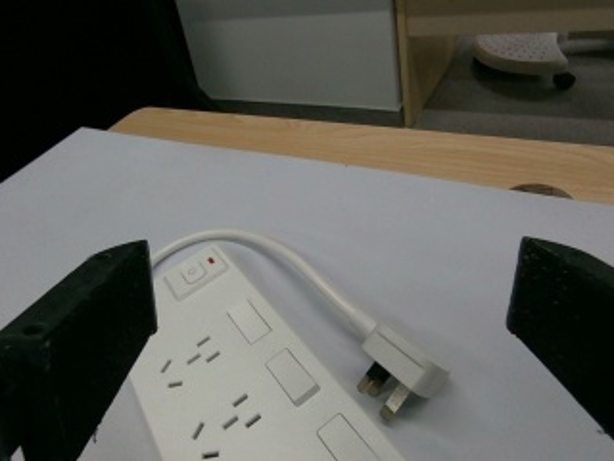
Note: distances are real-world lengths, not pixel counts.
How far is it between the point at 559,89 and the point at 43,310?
1779mm

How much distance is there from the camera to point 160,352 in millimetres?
230

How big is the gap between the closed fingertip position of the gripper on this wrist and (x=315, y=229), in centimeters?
20.2

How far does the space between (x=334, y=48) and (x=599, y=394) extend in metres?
1.513

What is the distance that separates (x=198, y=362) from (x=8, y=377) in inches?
6.69

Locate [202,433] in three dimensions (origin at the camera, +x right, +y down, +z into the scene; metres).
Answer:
(-0.049, 0.094, 0.192)

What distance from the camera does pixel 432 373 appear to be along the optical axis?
185mm

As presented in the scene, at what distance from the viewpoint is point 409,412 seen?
0.205 m

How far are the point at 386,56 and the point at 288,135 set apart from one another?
3.490ft

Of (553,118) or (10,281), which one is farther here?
(553,118)

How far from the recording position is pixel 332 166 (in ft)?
1.211

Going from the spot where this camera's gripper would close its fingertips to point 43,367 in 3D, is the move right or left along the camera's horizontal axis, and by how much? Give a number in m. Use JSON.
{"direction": "left", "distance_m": 0.043}

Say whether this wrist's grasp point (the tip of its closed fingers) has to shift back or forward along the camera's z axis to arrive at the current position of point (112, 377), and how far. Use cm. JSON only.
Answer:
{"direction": "back", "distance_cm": 3.8}

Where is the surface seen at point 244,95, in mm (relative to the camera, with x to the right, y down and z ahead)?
(-262, -568, 1740)

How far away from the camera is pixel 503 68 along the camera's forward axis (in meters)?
1.562

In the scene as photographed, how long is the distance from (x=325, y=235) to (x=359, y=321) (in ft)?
0.330

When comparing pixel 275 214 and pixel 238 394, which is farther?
pixel 275 214

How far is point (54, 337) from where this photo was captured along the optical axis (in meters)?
0.059

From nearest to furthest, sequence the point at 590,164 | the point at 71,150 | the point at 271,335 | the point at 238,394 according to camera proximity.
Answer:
the point at 238,394 < the point at 271,335 < the point at 590,164 < the point at 71,150

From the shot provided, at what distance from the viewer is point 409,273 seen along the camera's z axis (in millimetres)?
267

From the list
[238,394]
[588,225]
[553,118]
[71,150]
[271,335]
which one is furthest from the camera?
[553,118]

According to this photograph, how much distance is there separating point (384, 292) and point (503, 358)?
0.242 feet

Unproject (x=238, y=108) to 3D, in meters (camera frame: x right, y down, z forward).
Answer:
(-0.288, -0.515, 1.753)

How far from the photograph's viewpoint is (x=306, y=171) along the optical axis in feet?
1.218

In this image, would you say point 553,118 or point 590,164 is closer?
point 590,164

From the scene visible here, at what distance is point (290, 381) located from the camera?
201mm

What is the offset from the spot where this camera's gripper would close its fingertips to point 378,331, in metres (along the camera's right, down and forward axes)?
(0.029, 0.041, 0.086)
